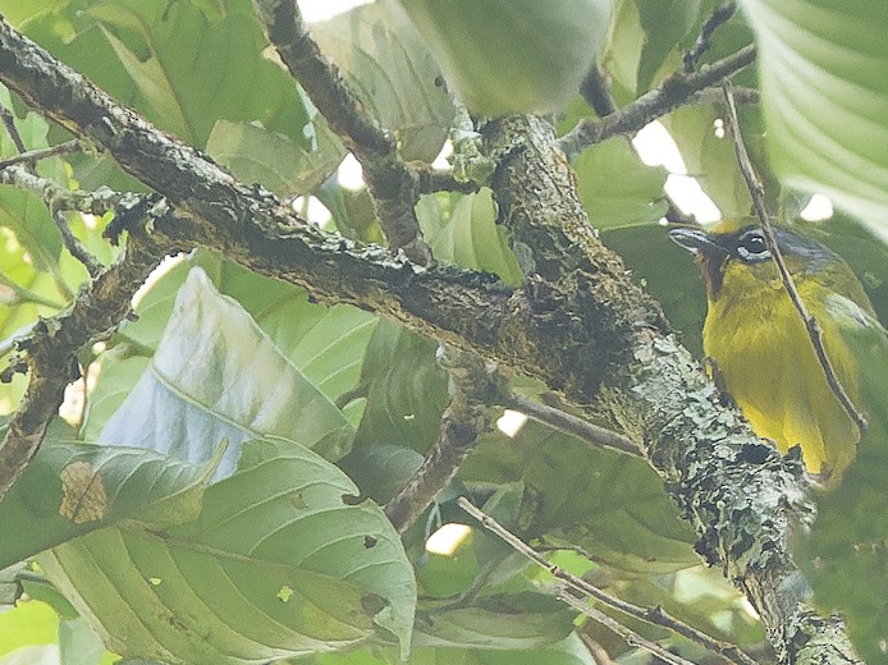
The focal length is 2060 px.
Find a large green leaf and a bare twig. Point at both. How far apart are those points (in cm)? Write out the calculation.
Large green leaf: pixel (246, 572), depth: about 69.2 cm
Bare twig: pixel (781, 260), depth: about 64.3 cm
Offset in the image plane: about 20.3 cm
Depth offset = 69.2 - 64.3 = 4.9 cm
Distance = sqrt(offset in the image plane^2 + depth offset^2) = sqrt(20.3^2 + 4.9^2) = 20.9 cm
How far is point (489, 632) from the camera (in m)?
0.74
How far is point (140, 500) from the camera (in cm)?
67.1
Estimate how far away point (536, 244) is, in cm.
65.9
